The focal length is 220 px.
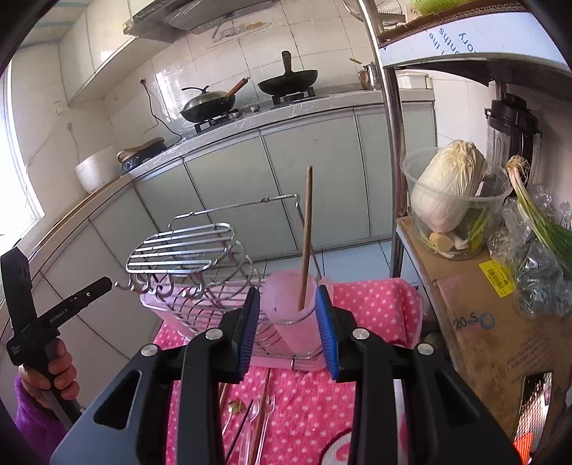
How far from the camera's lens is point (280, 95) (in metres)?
0.955

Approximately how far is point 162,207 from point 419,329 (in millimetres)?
1237

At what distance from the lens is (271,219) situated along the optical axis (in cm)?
107.9

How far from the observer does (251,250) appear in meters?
1.217

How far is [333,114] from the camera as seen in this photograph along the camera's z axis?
2.509 ft

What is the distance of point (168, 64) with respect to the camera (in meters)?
1.016

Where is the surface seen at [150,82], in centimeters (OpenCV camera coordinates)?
(-100.0, -112.2, 108.2)

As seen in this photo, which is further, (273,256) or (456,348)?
(273,256)

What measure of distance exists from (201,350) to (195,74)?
1.625 m

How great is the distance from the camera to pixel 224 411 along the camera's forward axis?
0.255 m

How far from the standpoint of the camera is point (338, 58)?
1001 mm

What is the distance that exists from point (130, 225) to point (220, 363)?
1.194 metres

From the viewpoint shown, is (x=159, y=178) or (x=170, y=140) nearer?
(x=159, y=178)

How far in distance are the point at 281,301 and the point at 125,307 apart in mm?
1027

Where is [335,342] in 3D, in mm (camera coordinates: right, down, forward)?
(19, 42, 78)

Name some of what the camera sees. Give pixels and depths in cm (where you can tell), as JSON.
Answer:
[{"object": "pink dotted towel", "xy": [375, 308], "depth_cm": 33.3}, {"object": "wire utensil rack", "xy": [186, 258]}, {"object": "gold spoon", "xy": [236, 408], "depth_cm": 25.7}, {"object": "metal shelf post", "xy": [391, 143], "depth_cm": 40.1}, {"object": "cardboard box", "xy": [476, 322]}, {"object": "pink cup", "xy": [291, 304], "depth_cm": 20.6}]

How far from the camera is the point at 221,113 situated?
101.8 centimetres

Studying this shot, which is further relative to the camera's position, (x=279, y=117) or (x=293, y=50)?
(x=293, y=50)
